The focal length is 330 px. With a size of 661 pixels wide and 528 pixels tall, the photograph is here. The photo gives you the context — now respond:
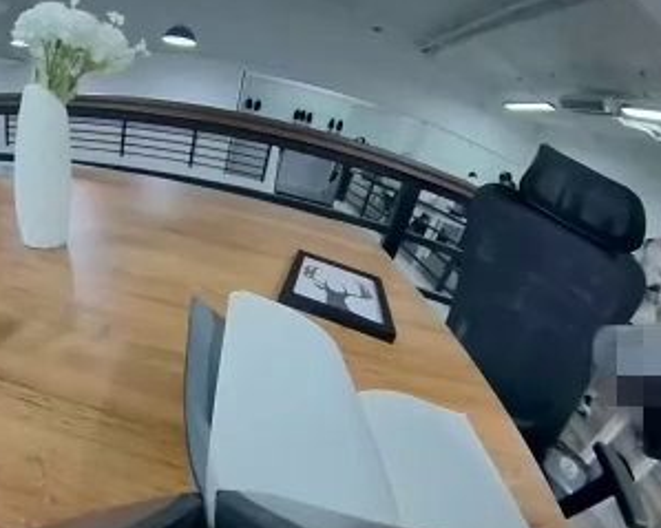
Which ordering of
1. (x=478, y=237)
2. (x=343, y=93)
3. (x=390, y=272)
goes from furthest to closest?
(x=343, y=93), (x=478, y=237), (x=390, y=272)

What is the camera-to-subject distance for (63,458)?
0.128 m

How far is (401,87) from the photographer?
6145 millimetres

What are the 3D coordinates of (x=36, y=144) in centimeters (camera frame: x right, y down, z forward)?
(-32.1, -16.3, 29.0)

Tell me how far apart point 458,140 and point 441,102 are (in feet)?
2.644

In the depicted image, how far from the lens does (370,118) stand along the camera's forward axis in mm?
6595

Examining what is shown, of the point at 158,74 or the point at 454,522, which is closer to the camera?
the point at 454,522

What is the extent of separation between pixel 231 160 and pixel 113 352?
6568 millimetres

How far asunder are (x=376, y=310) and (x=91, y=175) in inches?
31.50

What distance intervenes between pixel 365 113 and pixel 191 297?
6.845 metres

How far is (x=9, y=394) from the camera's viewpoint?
14.2 centimetres

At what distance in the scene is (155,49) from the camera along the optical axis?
4961 millimetres

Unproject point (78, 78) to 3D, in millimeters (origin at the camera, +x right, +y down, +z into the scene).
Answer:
(-261, -234, 299)

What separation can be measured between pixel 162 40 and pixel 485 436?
21.750 feet

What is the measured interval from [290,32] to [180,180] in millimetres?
5572

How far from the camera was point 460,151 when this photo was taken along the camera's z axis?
6866 mm

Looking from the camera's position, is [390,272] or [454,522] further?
[390,272]

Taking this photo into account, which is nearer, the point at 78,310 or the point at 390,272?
the point at 78,310

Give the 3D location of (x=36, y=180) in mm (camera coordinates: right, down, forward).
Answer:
(-335, -123, 301)

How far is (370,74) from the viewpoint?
19.583 feet

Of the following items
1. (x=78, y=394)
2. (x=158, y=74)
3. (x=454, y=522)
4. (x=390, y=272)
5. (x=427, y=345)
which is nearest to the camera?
(x=78, y=394)

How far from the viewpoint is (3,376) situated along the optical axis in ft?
0.496

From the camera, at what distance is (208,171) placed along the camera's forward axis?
624.8 cm
